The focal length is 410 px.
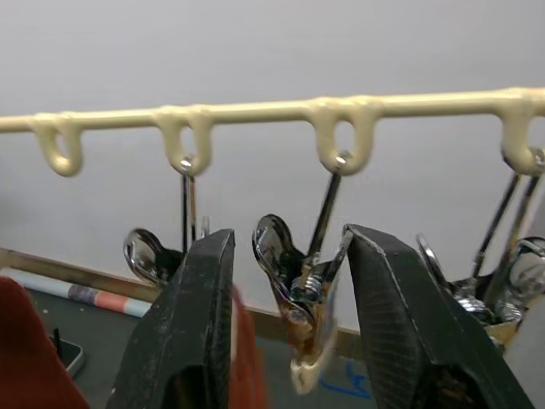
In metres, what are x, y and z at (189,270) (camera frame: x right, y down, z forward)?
(-0.016, 0.013, 0.077)

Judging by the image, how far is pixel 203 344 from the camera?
2.46 inches

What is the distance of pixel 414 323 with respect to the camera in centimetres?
6.6

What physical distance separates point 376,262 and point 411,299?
0.046ft

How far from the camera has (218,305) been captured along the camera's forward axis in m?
0.07

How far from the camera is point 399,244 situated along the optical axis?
0.289 feet

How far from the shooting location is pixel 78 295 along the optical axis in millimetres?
1077

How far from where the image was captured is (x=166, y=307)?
70mm

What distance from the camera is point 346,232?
0.356 ft

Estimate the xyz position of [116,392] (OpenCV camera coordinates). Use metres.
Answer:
(-0.023, 0.028, 0.058)

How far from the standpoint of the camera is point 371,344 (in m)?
0.08

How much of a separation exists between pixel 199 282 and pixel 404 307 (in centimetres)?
3.6

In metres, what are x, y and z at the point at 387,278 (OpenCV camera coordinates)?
(0.022, 0.014, 0.077)

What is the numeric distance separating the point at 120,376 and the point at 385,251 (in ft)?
0.18

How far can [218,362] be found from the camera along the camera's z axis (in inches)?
2.60
